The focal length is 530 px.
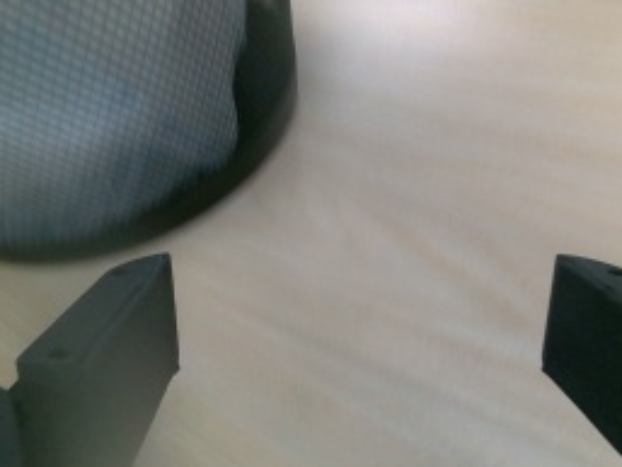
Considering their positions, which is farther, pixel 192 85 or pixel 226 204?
pixel 226 204

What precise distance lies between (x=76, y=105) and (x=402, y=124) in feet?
0.449

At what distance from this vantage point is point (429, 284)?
188 mm

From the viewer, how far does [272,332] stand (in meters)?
0.184

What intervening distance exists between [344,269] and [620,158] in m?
0.122

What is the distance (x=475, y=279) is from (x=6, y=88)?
16.5 cm

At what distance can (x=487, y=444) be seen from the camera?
152 mm

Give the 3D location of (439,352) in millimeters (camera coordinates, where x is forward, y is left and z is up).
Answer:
(172, -42, -39)

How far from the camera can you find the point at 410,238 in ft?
0.659

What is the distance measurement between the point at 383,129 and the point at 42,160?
0.461ft

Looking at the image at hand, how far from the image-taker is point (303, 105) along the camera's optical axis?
259 mm

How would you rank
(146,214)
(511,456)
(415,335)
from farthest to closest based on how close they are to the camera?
(146,214), (415,335), (511,456)

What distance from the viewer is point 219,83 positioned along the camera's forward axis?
0.638 ft

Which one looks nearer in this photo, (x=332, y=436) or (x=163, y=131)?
(x=332, y=436)

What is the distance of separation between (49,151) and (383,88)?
0.154 meters

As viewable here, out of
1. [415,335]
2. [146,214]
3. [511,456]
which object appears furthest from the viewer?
[146,214]

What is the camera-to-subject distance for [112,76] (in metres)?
0.171

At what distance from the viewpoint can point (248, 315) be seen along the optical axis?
190mm

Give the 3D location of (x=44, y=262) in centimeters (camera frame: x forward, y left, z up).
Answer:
(21.8, 11.1, -1.2)

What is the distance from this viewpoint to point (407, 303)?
18.4cm

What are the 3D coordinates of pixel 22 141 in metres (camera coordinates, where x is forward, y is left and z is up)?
(0.176, 0.096, 0.031)

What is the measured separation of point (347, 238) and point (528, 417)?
89 mm

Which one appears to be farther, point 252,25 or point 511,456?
point 252,25
